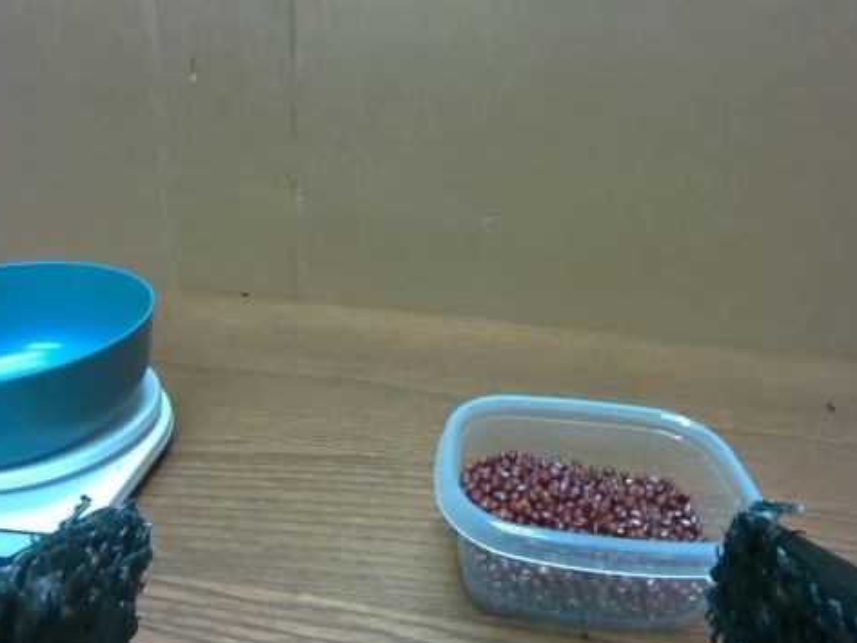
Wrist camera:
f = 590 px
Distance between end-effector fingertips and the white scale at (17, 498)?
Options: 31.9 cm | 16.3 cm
31.9 cm

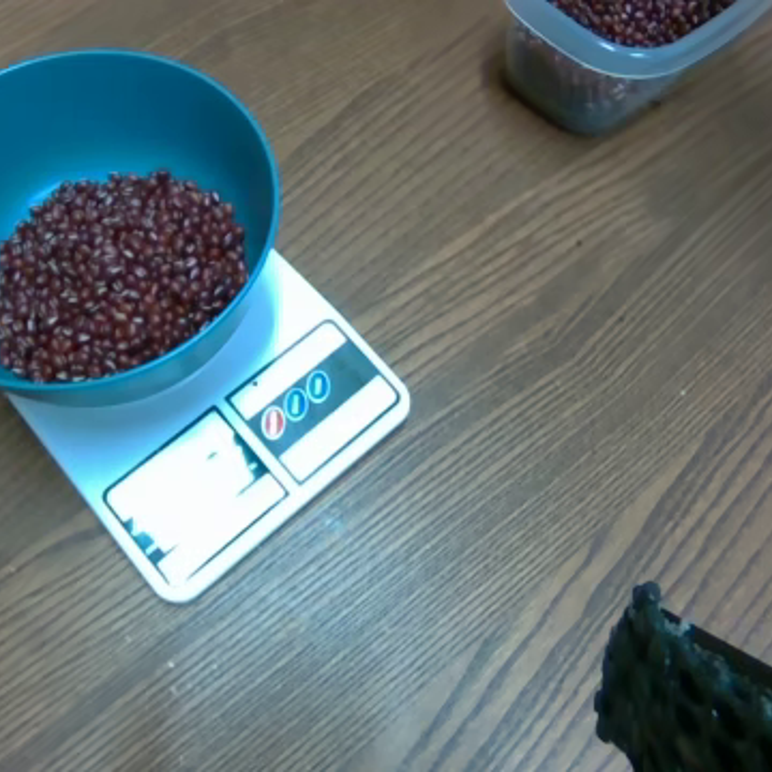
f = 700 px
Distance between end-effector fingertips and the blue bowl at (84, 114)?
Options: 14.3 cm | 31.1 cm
31.1 cm

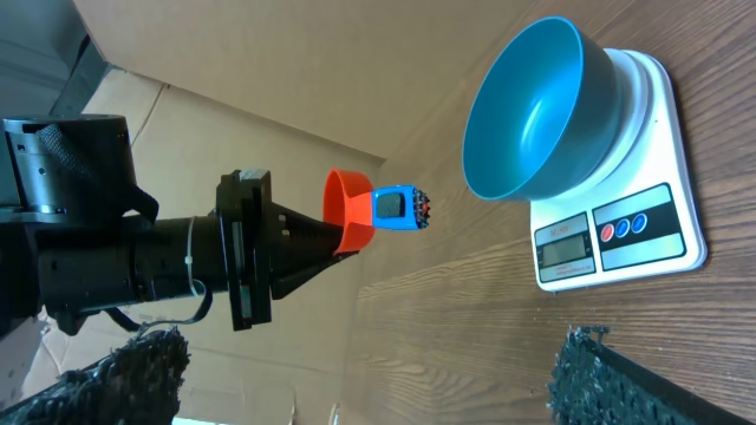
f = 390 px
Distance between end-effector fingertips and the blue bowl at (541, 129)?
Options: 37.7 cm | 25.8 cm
37.7 cm

